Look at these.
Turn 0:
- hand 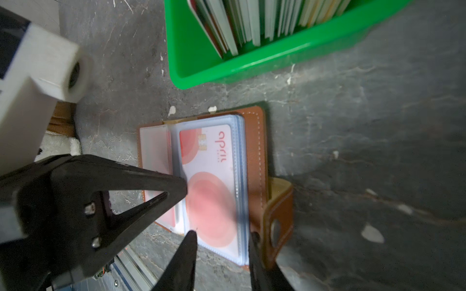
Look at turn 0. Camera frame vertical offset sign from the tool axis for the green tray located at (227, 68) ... up
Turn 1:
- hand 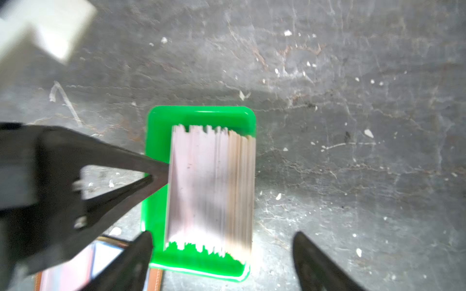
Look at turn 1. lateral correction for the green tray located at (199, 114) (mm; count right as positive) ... -18
